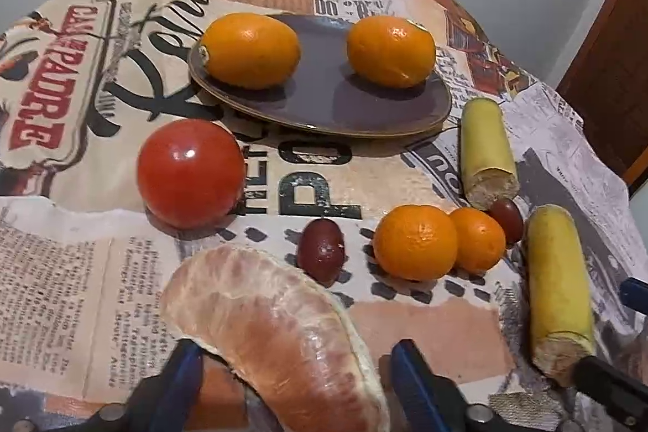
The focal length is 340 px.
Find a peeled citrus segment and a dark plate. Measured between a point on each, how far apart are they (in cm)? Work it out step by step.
Peeled citrus segment: pixel (246, 306), depth ≈ 11.4 cm
Dark plate: pixel (323, 98), depth ≈ 21.2 cm
Difference in the image plane ≈ 12.8 cm
Depth difference = 21.2 − 11.4 = 9.8 cm
Straight-line distance = √(difference in the image plane² + depth difference²) = √(12.8² + 9.8²) = 16.1 cm
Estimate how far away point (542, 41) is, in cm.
127.5
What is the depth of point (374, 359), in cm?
12.5
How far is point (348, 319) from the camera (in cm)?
11.5
